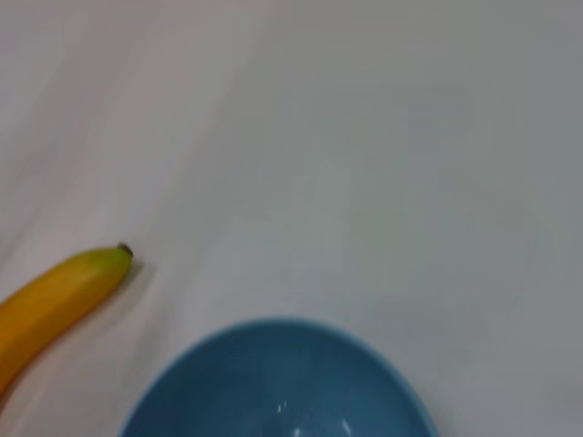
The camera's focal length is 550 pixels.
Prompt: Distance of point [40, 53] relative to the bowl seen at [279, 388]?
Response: About 45.0 cm.

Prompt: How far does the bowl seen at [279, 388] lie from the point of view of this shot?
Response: About 27.2 cm.

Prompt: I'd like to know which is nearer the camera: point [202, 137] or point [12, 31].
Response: Point [202, 137].

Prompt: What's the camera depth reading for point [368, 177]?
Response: About 34.5 cm.

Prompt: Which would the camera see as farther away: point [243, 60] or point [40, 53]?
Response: Point [40, 53].

